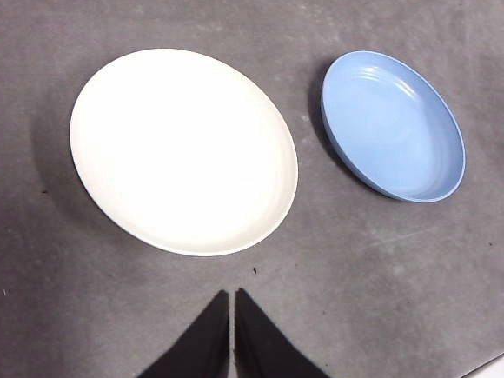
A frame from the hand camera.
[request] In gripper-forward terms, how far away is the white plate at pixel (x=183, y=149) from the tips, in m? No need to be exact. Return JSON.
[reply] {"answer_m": 0.26}
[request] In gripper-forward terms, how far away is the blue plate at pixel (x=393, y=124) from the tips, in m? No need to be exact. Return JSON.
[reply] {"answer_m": 0.39}
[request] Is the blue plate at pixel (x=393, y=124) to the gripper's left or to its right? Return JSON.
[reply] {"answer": "right"}
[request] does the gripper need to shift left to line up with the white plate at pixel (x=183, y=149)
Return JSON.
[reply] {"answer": true}
